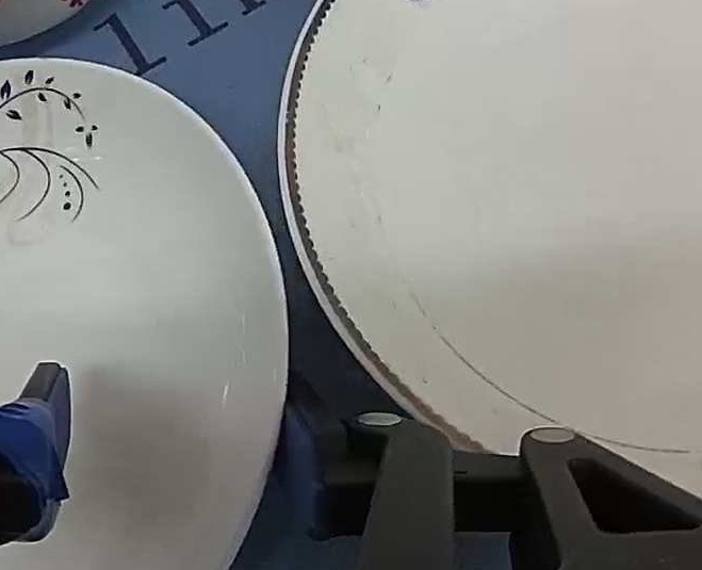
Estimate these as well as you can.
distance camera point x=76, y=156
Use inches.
6.7 in
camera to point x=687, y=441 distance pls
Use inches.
5.7 in
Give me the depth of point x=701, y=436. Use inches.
5.7 in
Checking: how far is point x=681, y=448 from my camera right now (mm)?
144 mm
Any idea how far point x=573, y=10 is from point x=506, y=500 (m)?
0.146 m
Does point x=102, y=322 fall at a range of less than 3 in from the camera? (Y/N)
N
